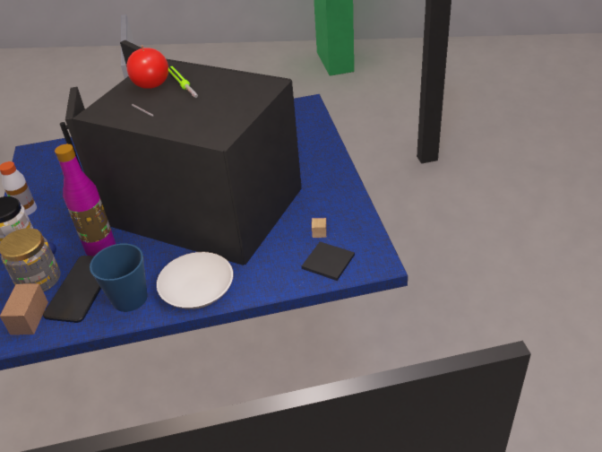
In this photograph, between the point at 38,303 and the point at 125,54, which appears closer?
the point at 38,303

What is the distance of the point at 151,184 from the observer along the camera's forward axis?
114.7cm

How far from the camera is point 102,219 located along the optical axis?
46.78 inches

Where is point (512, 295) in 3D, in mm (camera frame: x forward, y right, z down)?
(2271, 750, 246)

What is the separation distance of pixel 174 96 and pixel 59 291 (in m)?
0.411

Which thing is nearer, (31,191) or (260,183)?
(260,183)

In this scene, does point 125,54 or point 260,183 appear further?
point 125,54

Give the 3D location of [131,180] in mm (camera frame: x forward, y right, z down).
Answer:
(1167, -311, -83)

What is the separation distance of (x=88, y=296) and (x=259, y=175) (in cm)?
37.4

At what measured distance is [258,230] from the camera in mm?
1197

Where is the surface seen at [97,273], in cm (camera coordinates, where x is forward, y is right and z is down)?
(108.8, -34.8, 8.2)

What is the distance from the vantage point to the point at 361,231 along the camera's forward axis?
1.228 metres

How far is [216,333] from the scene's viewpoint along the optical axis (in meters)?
2.236

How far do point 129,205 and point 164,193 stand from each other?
0.111 meters

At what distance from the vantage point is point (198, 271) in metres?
1.167

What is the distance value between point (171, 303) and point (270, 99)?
1.297ft

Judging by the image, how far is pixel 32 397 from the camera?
6.834 feet

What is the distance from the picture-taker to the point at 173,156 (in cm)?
107.5

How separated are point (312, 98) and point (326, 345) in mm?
906

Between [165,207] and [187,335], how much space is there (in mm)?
1151

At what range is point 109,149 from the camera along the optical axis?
113.7 centimetres
